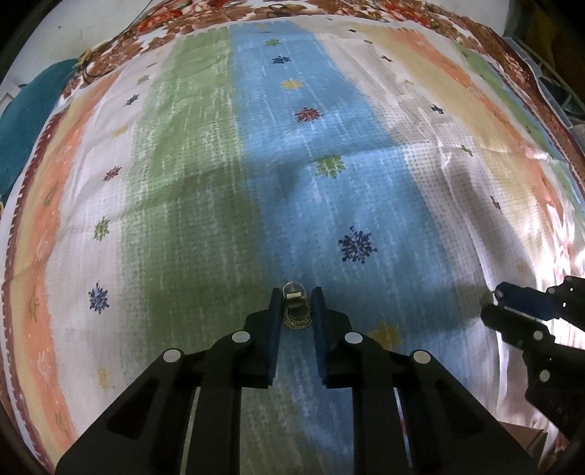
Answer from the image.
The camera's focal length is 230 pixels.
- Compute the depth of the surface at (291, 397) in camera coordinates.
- Roughly 0.101 metres from the viewpoint.
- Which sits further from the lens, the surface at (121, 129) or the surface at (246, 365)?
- The surface at (121, 129), by depth.
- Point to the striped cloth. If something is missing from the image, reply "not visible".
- (205, 154)
